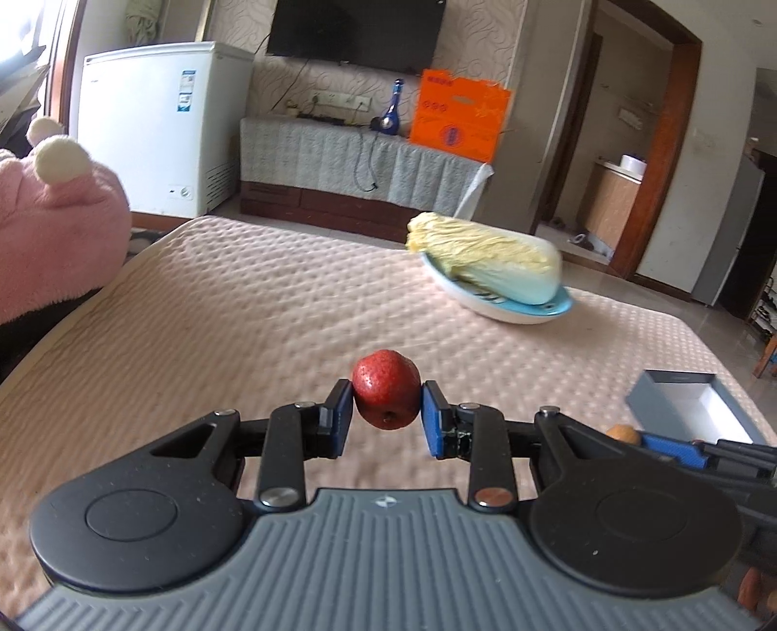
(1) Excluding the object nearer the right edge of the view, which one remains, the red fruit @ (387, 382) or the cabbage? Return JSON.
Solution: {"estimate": "the red fruit"}
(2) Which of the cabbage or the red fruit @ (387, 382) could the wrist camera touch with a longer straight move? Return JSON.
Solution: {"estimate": "the cabbage"}
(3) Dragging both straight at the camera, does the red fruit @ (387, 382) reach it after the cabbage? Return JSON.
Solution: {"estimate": "no"}
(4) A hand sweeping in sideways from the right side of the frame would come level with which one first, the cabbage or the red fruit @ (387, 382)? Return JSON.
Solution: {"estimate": "the cabbage"}
